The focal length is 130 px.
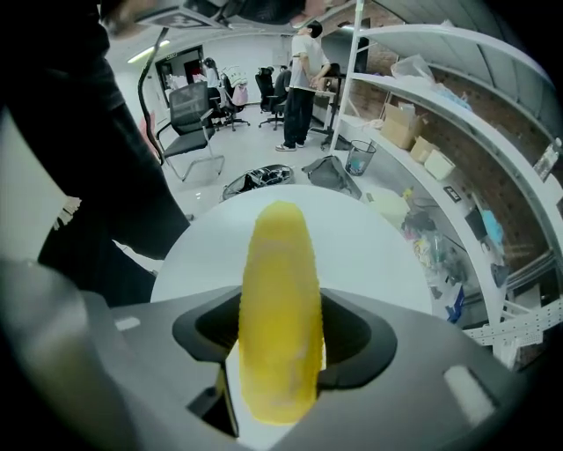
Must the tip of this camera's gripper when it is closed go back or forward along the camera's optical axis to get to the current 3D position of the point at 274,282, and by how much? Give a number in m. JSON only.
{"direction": "back", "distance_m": 0.022}

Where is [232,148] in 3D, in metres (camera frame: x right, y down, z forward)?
(-0.730, -1.080, 1.699)

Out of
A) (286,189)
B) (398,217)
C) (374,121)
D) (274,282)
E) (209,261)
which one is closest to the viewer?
(274,282)

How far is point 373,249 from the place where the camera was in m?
0.213

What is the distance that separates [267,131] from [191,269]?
253.0 centimetres

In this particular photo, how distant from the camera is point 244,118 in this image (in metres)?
2.579

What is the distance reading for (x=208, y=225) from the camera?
0.226 m

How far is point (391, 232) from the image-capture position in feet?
0.737

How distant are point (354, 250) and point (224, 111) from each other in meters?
3.066

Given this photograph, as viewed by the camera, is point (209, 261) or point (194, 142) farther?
point (194, 142)

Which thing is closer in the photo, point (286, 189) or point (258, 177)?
point (286, 189)

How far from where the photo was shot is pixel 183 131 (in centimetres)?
106.2

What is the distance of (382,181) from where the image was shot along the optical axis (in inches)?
42.27

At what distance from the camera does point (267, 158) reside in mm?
1538

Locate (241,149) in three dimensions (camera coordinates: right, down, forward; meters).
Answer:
(-0.586, -1.037, 1.676)

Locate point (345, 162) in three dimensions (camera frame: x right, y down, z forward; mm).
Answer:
(635, -622, 1218)

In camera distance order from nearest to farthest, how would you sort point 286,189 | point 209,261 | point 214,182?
point 209,261 < point 286,189 < point 214,182

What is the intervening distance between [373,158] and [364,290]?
1.733m

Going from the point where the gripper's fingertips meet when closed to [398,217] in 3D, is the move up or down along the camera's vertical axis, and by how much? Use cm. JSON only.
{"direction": "up", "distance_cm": 8.7}

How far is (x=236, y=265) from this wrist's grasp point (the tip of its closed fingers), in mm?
115

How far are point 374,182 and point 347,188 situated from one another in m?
0.262

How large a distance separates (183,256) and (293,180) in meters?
1.231

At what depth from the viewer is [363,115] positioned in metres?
1.333

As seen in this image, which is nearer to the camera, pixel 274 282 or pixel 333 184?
pixel 274 282

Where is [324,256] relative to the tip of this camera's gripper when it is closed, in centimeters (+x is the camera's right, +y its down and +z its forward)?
(7.6, 0.3, 10.7)

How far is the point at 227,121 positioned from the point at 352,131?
2.380 metres

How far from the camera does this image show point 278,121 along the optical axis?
220.8 cm
